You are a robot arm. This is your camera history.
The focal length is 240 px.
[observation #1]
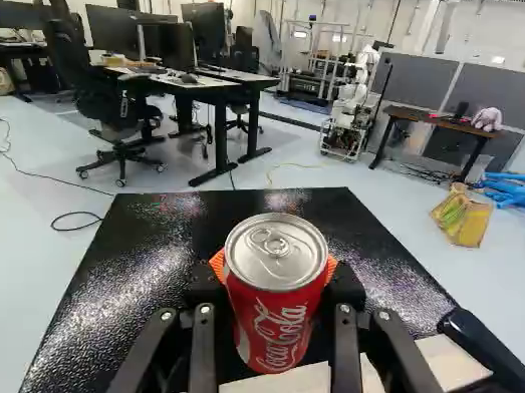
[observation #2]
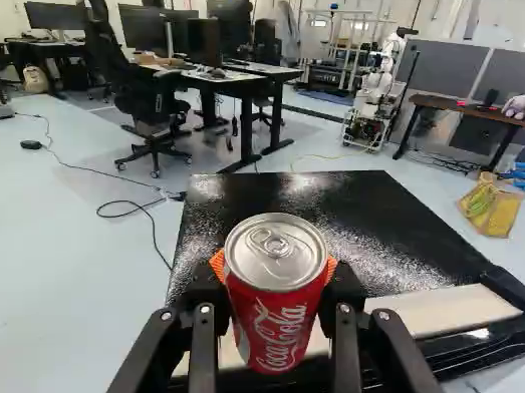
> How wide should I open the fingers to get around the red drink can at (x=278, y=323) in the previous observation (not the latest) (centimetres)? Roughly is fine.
~5 cm
